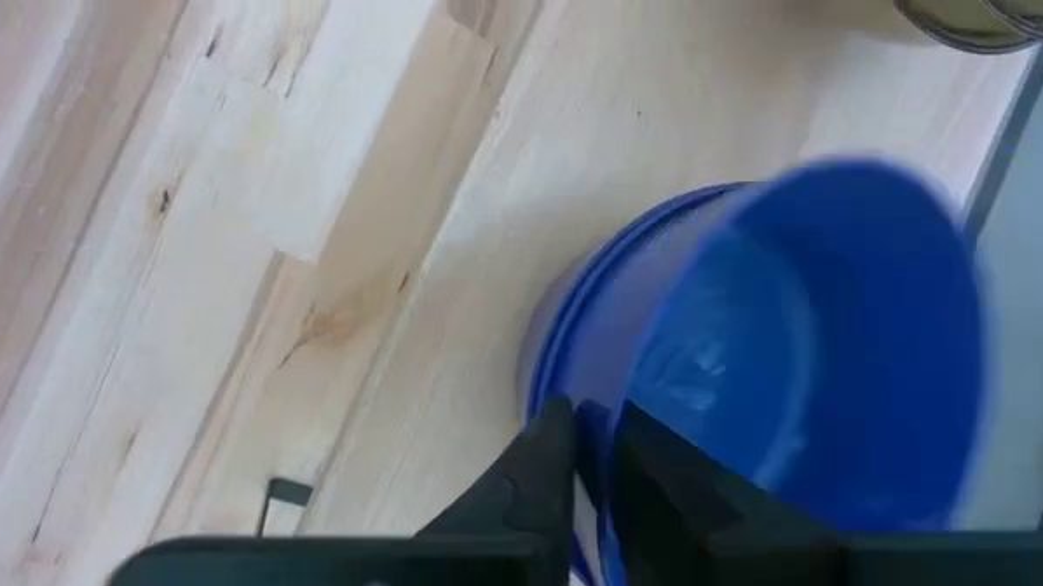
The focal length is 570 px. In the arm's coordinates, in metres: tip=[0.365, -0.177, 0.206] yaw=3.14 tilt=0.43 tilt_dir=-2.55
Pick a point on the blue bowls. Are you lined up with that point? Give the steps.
Blue bowls: pixel (792, 349)
Going straight down, the gripper lands at: (491, 353)
Error right in the picture ≈ 0.078 m
Error up in the picture ≈ 0.003 m
Picture right, in the arm's axes = (cos(yaw), sin(yaw)) = (cos(3.14), sin(3.14)) = (-1.000, 0.002)
Picture up, in the arm's axes = (-sin(yaw), cos(yaw)) = (-0.002, -1.000)
Move = error right × picture right + error up × picture up = 0.078 × (-1.000, 0.002) + 0.003 × (-0.002, -1.000) = (-0.078, -0.003) m
Goal = tip + move = (0.365, -0.177) + (-0.078, -0.003) = (0.287, -0.180) m
Length of the move = √((-0.078)² + (-0.003)²) = 0.078 m
Lined up (within 0.02 m)? 0.078 ≥ 0.02, so no
